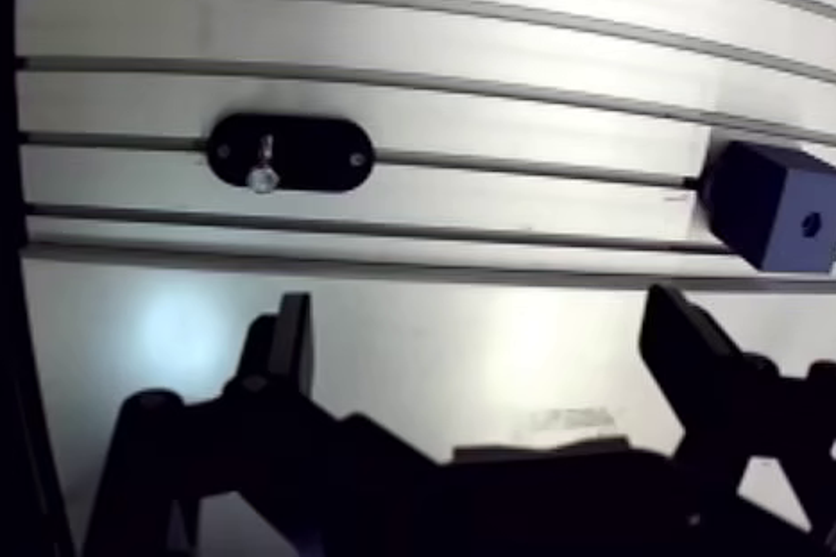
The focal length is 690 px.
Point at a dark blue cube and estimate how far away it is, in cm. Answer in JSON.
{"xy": [781, 206], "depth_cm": 39.3}
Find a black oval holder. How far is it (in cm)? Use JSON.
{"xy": [292, 153], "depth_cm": 41.9}
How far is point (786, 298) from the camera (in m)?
0.49
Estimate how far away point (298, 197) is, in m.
0.44
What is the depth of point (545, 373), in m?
0.49
